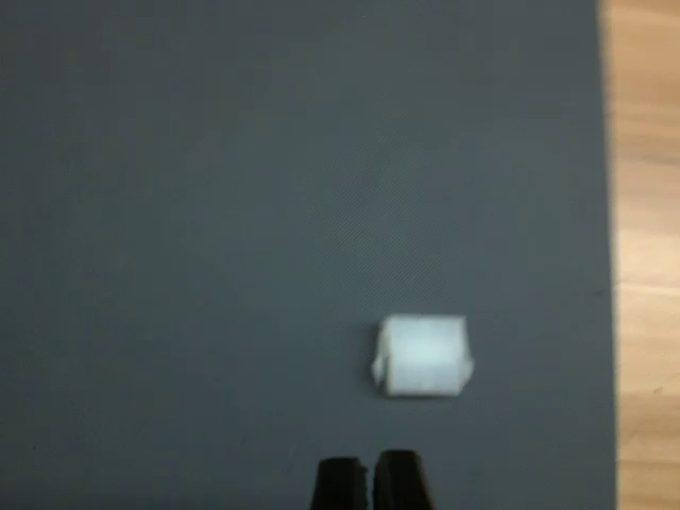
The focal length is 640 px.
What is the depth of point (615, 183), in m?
0.24
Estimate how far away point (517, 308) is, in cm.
22.5
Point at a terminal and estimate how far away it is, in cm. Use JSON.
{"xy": [422, 356], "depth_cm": 20.4}
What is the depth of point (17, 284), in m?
0.20
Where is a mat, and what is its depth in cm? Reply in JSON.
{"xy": [214, 213], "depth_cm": 21.5}
